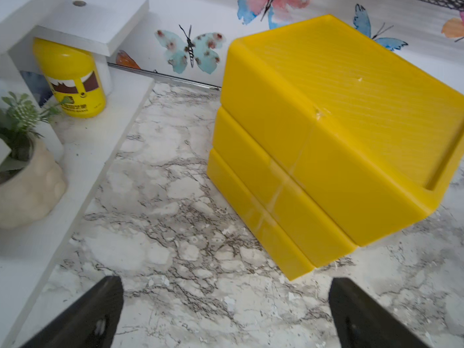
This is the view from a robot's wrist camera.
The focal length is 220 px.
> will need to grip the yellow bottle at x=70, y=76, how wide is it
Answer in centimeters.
7.4 centimeters
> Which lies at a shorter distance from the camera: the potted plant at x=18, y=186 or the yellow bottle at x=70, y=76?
the potted plant
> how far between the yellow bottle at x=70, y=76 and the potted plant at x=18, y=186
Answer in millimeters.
172 millimeters
